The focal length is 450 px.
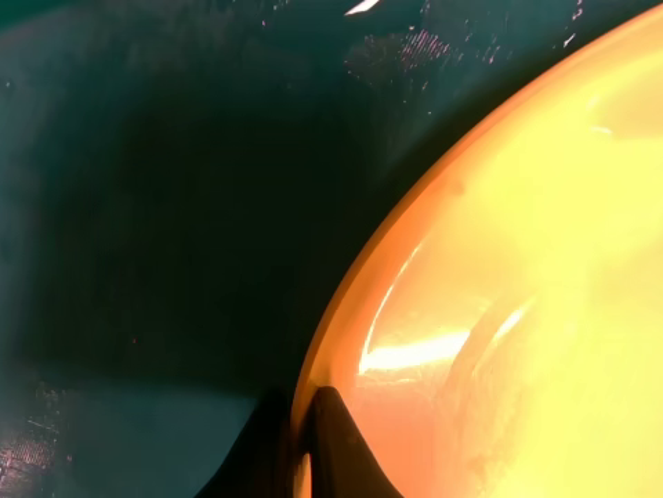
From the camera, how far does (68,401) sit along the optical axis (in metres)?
0.096

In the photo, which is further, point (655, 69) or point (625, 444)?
point (625, 444)

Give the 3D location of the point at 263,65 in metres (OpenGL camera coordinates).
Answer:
(-0.012, 0.032, -0.077)

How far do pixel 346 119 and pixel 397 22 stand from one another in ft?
0.059

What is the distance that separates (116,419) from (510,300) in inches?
3.50

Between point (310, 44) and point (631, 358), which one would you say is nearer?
point (310, 44)

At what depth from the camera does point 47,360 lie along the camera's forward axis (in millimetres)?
92

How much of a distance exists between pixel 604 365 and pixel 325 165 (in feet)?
0.237

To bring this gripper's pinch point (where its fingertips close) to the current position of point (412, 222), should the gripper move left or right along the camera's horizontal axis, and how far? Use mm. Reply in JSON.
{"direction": "right", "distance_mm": 22}

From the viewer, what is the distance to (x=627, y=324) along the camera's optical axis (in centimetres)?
9.5

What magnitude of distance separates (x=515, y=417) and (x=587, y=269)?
0.114 feet

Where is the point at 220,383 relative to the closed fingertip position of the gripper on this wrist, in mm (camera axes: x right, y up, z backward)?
(-17, 4, -2)

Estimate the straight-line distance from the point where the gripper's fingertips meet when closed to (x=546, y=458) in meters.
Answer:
0.057

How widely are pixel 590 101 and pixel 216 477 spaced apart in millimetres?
85

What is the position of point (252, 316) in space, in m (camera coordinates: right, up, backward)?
(-0.017, -0.014, -0.092)

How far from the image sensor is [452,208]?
0.084 meters

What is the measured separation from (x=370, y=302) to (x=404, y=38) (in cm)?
4.8

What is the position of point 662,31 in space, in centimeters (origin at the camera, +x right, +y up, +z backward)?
(5.6, 3.7, -7.9)

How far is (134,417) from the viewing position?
0.098 meters

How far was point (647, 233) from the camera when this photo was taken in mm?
89

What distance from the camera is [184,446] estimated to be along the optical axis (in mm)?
102

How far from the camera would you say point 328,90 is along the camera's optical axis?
8.0 centimetres

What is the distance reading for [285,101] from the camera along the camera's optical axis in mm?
80
